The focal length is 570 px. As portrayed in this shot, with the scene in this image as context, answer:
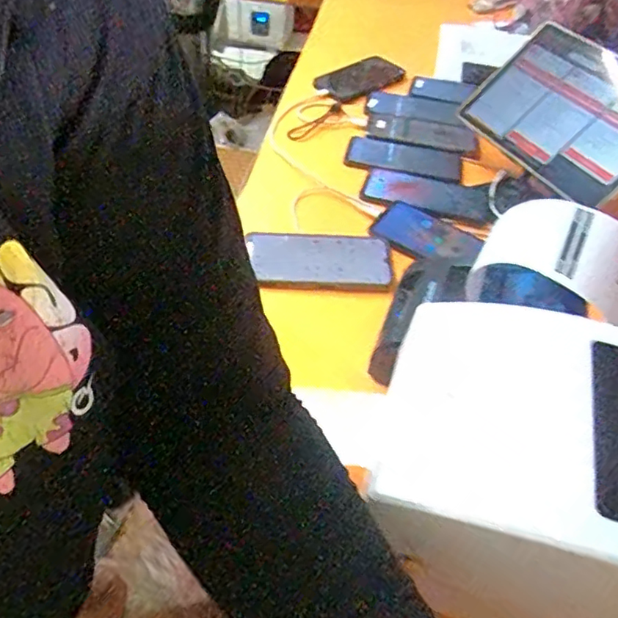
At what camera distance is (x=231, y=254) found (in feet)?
0.892

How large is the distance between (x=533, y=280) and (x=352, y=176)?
38.2 cm

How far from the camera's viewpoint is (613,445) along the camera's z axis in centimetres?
34.8

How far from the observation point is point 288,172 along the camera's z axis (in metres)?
0.750

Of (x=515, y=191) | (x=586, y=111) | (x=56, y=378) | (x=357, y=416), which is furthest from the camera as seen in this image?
(x=515, y=191)

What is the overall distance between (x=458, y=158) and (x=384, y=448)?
0.508m

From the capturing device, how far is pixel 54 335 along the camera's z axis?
0.630ft

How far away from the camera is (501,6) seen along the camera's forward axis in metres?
1.219

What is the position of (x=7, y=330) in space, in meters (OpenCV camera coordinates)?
(-0.096, 0.007, 0.182)

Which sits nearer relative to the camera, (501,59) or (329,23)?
(501,59)

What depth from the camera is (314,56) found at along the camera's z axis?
1.254m

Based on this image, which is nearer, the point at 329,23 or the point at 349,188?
the point at 349,188

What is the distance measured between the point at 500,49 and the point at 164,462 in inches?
40.13

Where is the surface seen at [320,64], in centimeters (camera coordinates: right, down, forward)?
(2.5, -53.9, 123.7)

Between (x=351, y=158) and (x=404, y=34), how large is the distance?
0.432m

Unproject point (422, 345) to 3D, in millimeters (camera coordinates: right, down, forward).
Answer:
(88, 28, 447)

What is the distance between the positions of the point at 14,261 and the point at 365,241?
0.518m

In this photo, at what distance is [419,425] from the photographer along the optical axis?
0.450 metres

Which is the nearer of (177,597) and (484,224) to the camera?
(177,597)

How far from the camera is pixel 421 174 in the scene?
31.03 inches

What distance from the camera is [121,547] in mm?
341

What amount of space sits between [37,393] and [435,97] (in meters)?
0.852

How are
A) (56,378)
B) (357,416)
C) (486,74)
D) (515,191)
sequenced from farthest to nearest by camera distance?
(486,74), (515,191), (357,416), (56,378)
